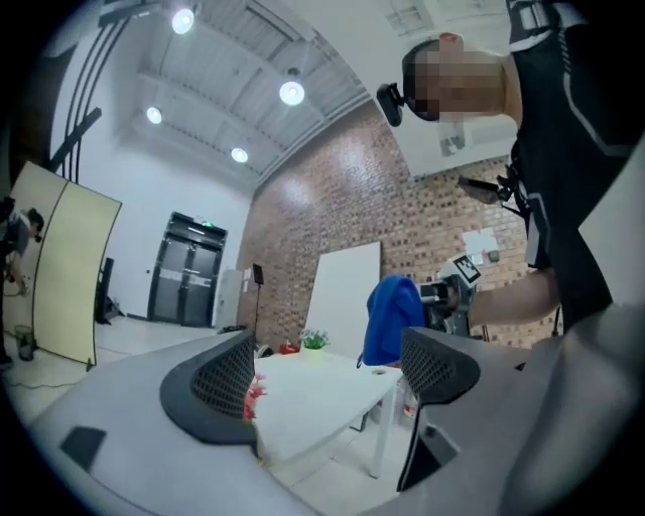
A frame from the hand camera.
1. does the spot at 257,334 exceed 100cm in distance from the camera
Yes
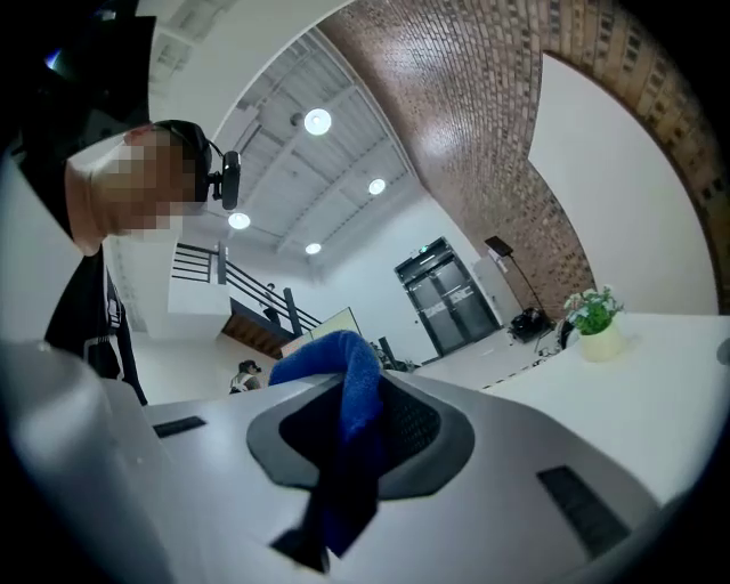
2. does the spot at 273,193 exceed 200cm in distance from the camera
Yes
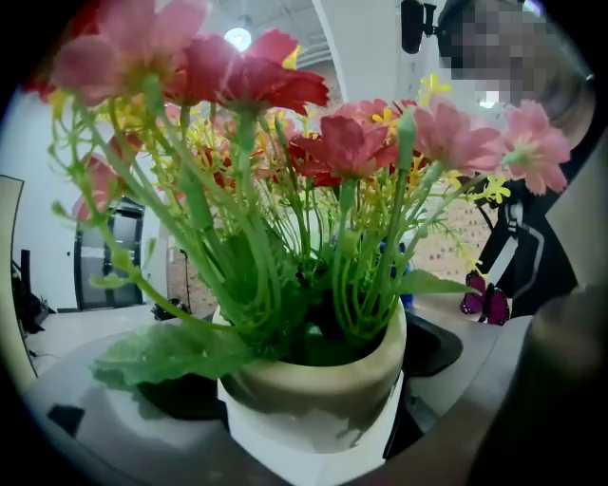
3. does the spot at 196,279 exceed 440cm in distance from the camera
No
